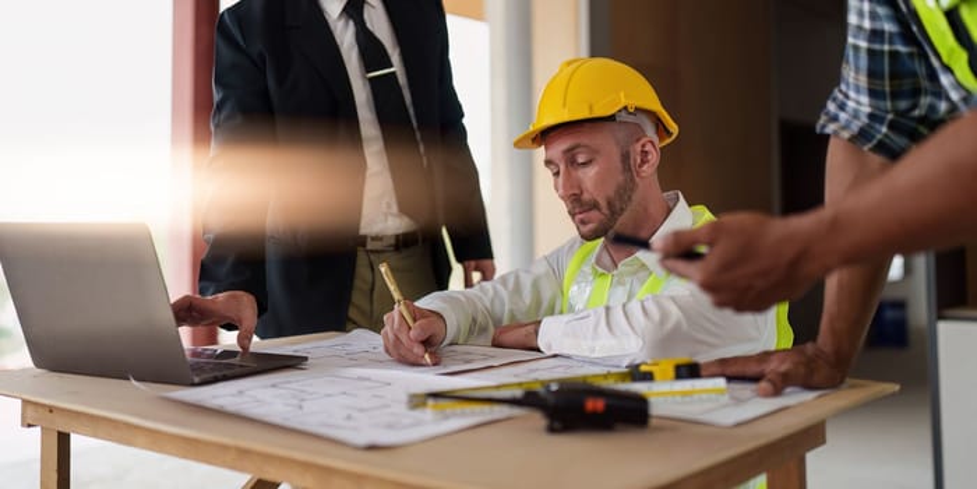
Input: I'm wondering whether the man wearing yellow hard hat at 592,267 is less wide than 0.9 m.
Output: Yep
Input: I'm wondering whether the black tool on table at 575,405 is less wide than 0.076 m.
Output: Yep
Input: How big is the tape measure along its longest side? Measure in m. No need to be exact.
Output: 0.4
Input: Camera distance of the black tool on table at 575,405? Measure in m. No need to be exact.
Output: 1.6
